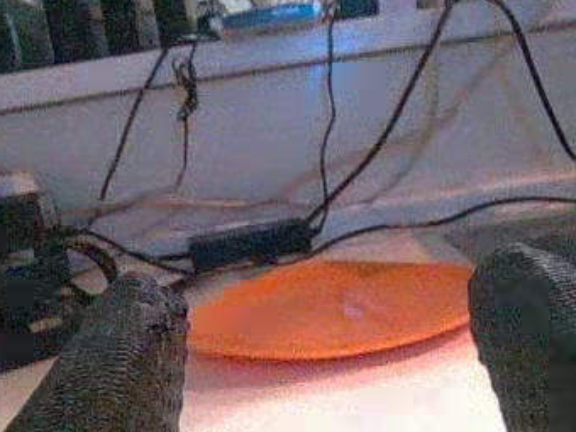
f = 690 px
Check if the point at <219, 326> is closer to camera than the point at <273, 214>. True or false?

True.

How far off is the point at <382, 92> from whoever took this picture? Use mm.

753 millimetres.

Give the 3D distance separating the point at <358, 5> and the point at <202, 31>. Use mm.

185 millimetres.

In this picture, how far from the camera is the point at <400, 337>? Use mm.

406 millimetres.

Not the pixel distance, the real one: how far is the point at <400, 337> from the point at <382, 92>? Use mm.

405 millimetres.

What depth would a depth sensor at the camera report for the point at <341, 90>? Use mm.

753 millimetres.

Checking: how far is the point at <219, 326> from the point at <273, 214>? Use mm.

290 millimetres.

